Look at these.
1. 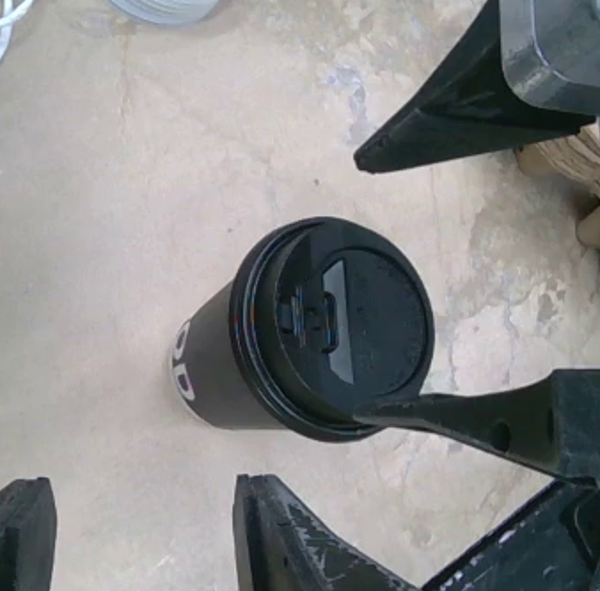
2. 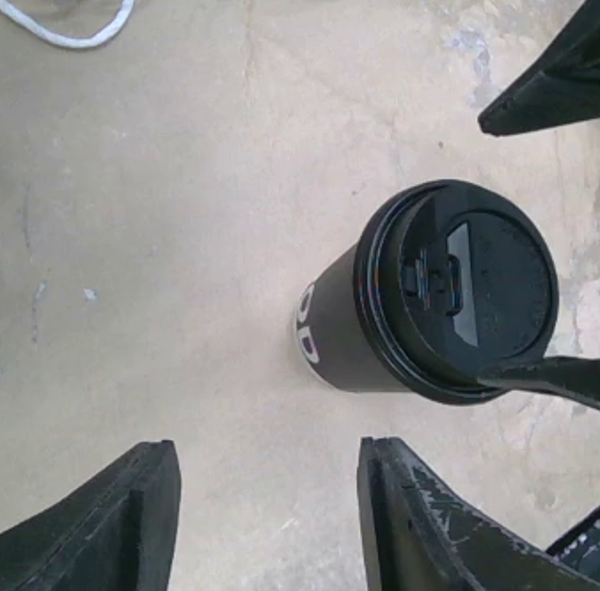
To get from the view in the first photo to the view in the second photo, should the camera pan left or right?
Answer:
left
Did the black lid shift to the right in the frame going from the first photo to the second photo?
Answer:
yes
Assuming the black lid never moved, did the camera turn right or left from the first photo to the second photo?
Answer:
left
